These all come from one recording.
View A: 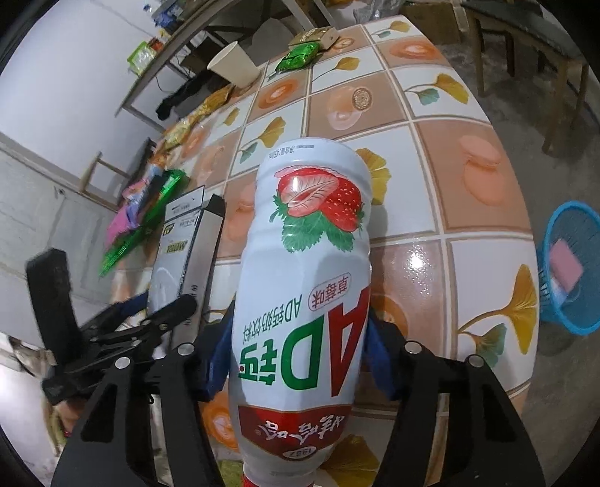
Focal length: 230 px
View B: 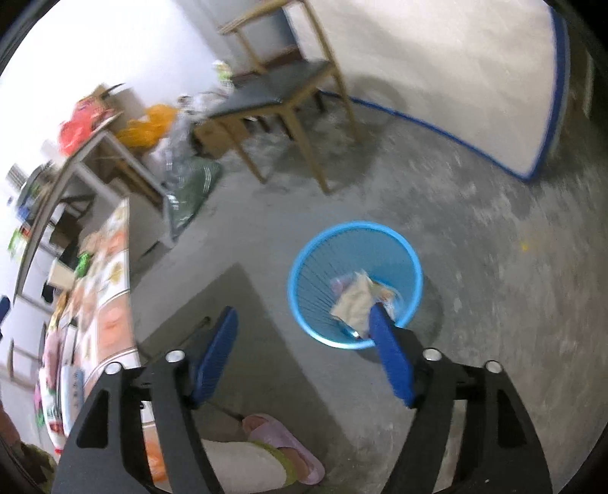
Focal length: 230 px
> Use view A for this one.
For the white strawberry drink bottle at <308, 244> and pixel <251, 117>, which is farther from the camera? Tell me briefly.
Pixel <251, 117>, by depth.
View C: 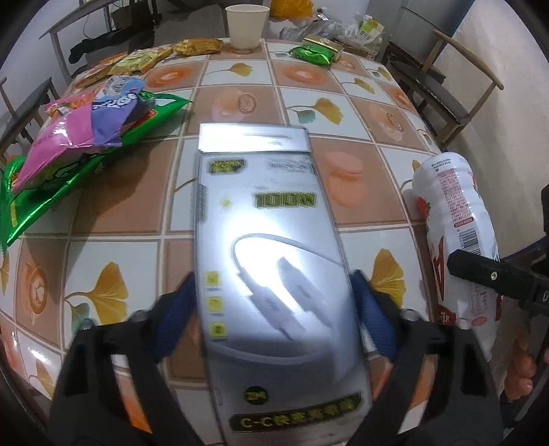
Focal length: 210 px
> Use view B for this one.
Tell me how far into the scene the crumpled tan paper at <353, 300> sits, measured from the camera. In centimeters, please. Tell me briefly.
About 51.5 cm from the camera.
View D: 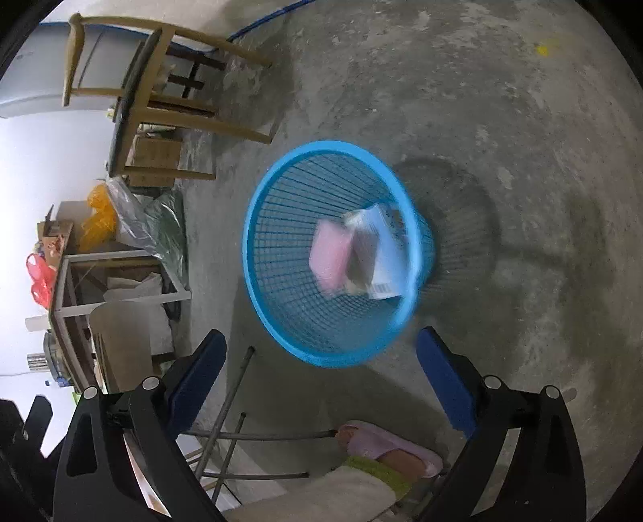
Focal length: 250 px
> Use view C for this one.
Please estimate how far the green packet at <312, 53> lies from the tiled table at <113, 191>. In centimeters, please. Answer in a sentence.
I get 35.7 cm.
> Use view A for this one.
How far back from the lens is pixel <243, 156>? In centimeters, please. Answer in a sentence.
That's 24.8 cm.
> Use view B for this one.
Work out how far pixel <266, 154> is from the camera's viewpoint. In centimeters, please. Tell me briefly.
About 117.4 cm from the camera.
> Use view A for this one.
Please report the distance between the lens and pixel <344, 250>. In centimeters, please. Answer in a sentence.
It's roughly 9.1 cm from the lens.
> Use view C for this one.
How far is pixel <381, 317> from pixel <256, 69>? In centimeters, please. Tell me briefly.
Around 31.9 cm, point to point.
